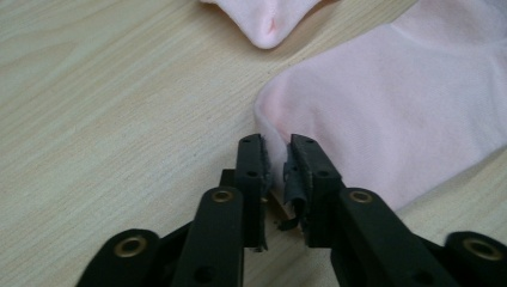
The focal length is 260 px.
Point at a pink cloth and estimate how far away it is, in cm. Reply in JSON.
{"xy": [396, 98], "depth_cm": 10.5}
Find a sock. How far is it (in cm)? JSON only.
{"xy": [267, 19], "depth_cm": 13.8}
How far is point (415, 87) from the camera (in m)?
0.11
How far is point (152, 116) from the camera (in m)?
0.13
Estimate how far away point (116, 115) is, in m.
0.13
